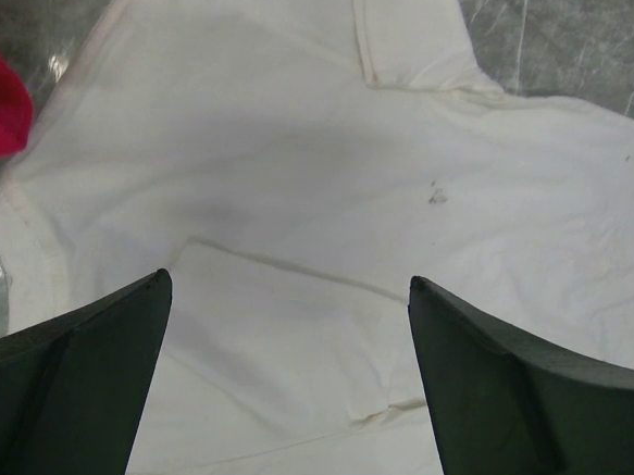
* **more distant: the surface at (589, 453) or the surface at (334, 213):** the surface at (334, 213)
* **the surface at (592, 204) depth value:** 0.384m
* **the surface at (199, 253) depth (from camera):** 0.259m
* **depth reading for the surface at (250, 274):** 0.275m
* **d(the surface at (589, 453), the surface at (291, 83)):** 0.236m
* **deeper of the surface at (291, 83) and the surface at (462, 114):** the surface at (462, 114)
